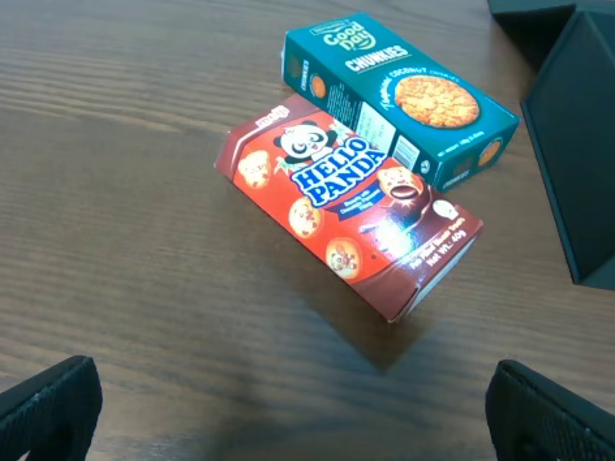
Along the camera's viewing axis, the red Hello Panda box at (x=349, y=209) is 21.7 centimeters out.
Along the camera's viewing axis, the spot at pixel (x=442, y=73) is 29.9 centimeters out.
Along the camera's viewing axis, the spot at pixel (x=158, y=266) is 23.2 centimeters out.
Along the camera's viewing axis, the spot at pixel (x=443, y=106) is 27.4 centimeters out.
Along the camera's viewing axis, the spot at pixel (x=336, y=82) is 28.9 centimeters out.
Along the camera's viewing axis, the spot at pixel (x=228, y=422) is 18.8 centimeters out.
